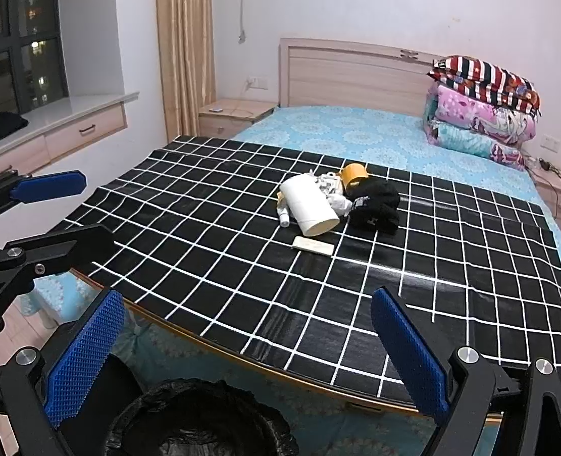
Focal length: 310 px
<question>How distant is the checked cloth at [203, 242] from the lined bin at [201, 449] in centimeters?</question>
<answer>36.2 cm</answer>
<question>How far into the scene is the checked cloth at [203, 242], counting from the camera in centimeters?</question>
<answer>44.4 cm</answer>
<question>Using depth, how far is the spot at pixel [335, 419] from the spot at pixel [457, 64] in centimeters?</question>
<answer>165.6 cm</answer>
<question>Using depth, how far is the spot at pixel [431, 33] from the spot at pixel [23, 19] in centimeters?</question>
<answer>275.3 cm</answer>
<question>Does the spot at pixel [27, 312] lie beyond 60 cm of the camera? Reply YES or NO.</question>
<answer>YES</answer>
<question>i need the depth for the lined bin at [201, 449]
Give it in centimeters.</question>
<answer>42.0 cm</answer>
